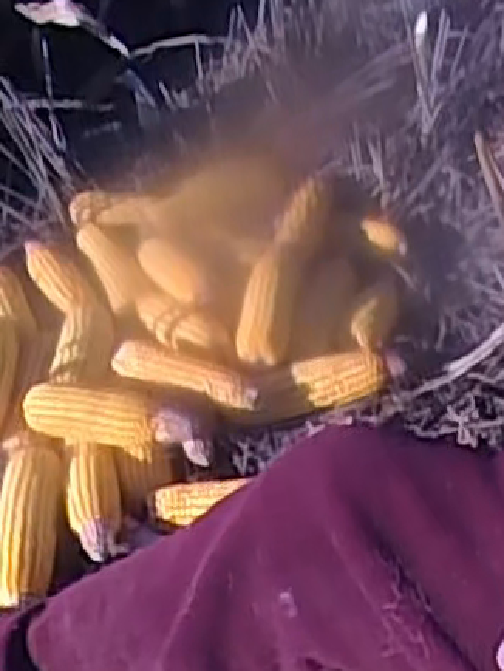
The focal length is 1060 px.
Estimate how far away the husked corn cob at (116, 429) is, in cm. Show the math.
Edges: (23, 401), (208, 440)
True span ≈ 19.2 cm
Span in the image = √((208 - 23)² + (440 - 401)²) = 189 px
Depth = focal length · true span / span in the image = 1060 · 19.2 / 189 = 107.7 cm
